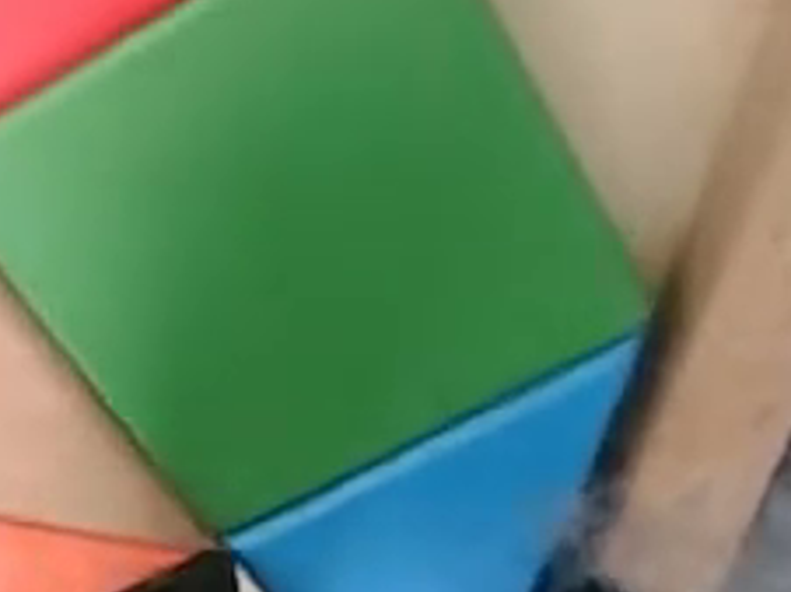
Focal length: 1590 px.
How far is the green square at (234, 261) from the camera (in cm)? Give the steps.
Physical size ≈ 4.0 cm
Endpoints: (73, 356), (532, 88)
Size in pixels = √((532 − 73)² + (356 − 88)²) = 532 px
Depth = focal length × physical size / size in pixels = 1590 × 4.0 / 532 = 12.0 cm
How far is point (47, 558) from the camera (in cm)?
13.6
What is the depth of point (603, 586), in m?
0.127
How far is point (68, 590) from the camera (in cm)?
13.7
